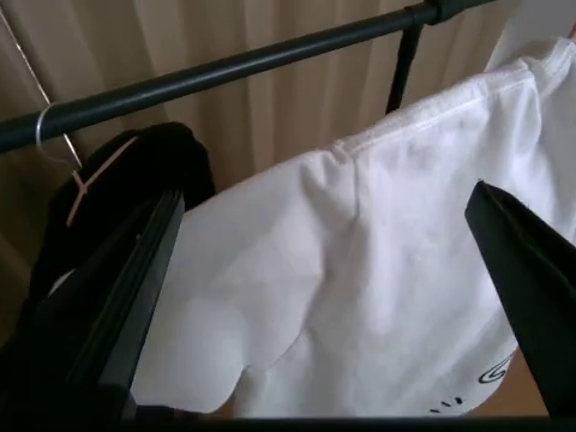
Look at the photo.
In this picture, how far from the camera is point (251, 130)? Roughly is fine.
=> It's roughly 101cm from the lens.
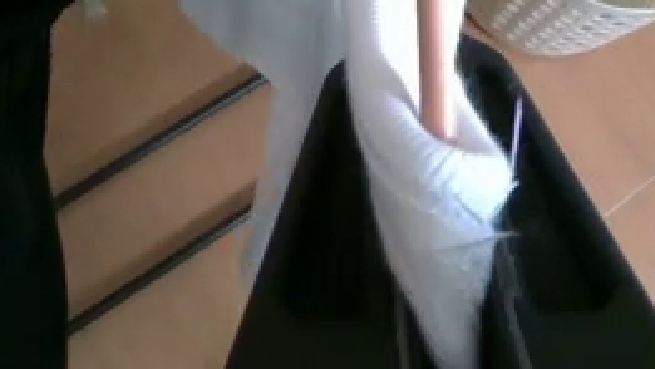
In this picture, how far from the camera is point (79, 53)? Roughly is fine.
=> It's roughly 128cm from the lens.
